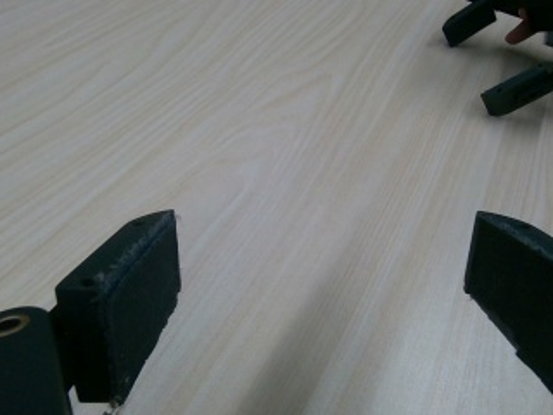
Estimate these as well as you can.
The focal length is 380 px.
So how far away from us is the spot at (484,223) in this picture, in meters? 0.09 m
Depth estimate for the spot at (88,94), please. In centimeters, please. 25 cm
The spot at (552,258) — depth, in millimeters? 70 mm
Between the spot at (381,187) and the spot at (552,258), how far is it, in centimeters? 15 cm
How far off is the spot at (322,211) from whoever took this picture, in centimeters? 21 cm
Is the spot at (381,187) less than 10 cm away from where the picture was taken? no
